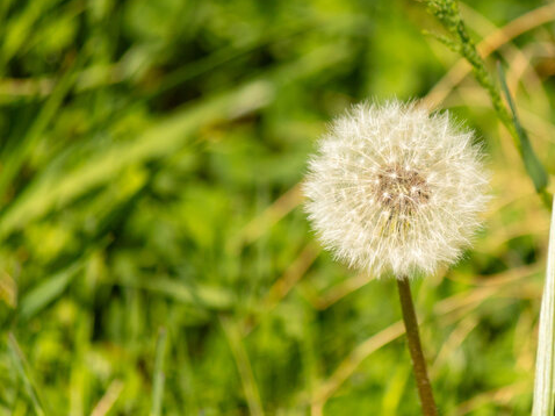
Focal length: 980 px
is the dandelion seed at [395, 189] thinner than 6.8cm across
Yep.
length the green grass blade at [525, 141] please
3.3cm.
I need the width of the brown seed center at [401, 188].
1.4cm.
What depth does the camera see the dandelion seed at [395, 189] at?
24.2cm.
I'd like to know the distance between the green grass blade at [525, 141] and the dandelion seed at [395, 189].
3.4cm.
